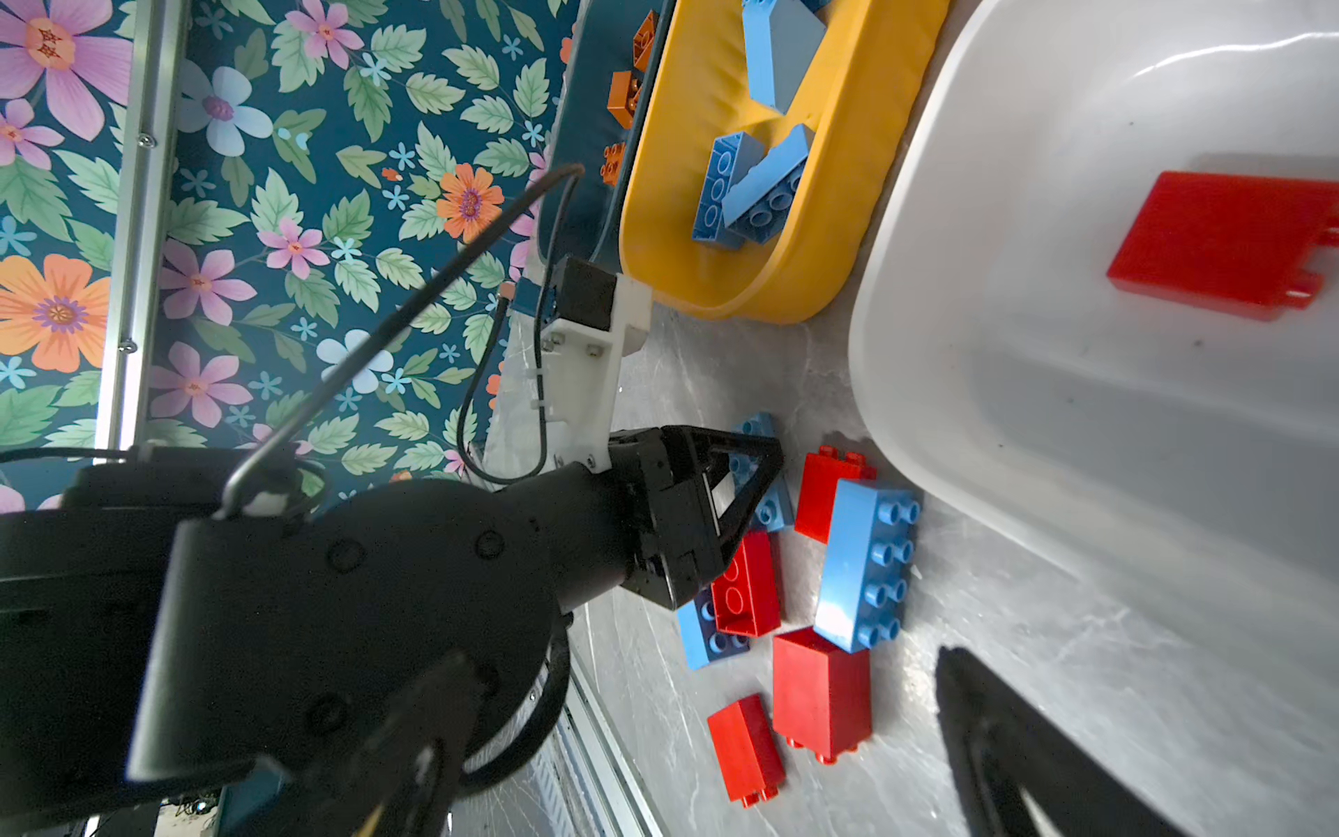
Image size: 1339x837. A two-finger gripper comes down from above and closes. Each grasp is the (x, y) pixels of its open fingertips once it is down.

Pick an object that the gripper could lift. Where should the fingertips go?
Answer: [[811, 564], [958, 622]]

